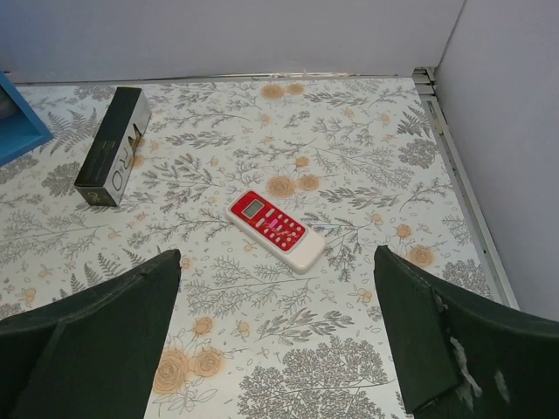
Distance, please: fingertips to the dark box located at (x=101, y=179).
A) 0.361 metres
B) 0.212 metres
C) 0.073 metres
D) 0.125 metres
A
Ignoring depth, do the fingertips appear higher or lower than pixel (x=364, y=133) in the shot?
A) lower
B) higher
A
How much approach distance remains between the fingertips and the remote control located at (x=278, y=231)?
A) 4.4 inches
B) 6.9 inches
B
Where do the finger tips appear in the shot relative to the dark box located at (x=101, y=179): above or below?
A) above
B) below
B
